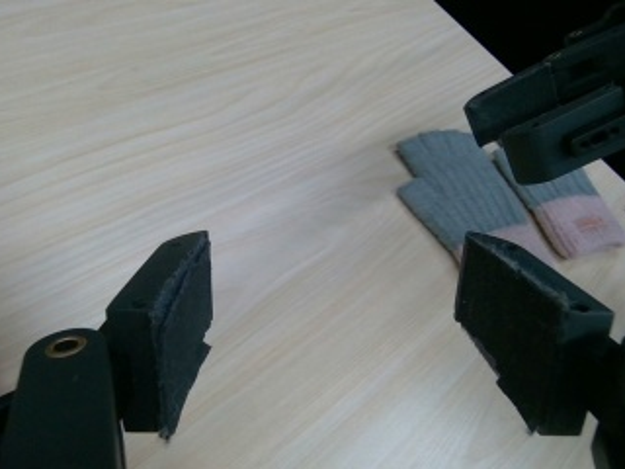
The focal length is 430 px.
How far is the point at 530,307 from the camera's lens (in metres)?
0.08

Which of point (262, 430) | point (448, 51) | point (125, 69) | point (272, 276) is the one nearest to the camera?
point (262, 430)

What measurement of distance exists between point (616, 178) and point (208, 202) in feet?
1.38

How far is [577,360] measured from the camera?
2.74 inches

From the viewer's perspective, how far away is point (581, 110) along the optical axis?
0.15m

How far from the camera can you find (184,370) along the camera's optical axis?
8.2 cm

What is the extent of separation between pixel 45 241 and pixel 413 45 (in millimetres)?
392

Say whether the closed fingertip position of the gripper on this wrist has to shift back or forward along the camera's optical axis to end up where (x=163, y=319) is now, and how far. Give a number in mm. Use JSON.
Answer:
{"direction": "back", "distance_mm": 42}

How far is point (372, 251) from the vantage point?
310mm

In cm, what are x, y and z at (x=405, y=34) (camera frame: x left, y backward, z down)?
(-9.9, -45.7, -21.5)

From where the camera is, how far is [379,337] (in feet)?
0.92

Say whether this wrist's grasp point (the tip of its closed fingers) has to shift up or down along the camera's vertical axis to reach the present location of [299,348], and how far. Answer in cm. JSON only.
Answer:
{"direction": "down", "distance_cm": 6.3}

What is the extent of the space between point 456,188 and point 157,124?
0.786 ft

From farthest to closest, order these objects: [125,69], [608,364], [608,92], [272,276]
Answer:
1. [125,69]
2. [272,276]
3. [608,92]
4. [608,364]

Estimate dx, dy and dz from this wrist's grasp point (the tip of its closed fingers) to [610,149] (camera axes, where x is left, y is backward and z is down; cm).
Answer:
(-10.3, -4.3, -3.8)

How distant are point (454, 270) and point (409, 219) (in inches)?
2.02

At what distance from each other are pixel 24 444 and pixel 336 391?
223 mm

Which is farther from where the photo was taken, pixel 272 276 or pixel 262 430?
pixel 272 276

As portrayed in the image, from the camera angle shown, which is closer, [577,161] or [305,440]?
[577,161]

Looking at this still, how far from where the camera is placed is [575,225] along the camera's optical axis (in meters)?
0.37

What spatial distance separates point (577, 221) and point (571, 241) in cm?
2.2

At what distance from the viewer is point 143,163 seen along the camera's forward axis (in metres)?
0.29

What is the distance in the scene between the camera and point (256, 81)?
14.03 inches

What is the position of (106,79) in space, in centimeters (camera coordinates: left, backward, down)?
(15.4, -31.0, -11.6)

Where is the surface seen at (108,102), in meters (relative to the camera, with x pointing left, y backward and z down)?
(0.148, -0.300, -0.095)

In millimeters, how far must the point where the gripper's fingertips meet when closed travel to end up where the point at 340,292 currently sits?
176

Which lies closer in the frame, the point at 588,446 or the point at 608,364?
the point at 608,364
